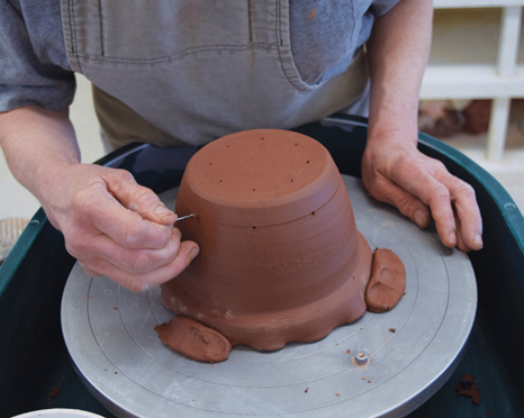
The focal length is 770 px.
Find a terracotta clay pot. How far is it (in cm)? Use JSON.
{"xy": [268, 242], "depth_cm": 64.5}
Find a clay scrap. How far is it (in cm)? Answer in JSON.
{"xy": [193, 339], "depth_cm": 67.1}
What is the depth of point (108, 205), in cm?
61.9
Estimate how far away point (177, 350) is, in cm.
67.0
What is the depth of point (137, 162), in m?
0.900
